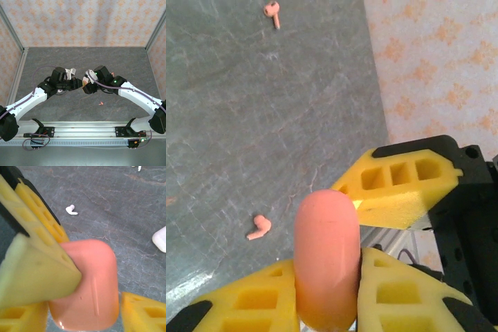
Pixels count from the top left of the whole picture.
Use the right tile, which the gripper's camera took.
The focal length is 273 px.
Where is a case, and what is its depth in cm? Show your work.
Location: (326, 249)
Edges: (293, 260), (360, 260)
Span in the image = 360 - 293 = 67 px
Real span ≈ 1.9 cm
Depth = focal length × real span / span in the image = 273 × 1.9 / 67 = 7.7 cm
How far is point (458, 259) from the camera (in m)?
0.144
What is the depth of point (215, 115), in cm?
28.8
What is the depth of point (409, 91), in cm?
66.6
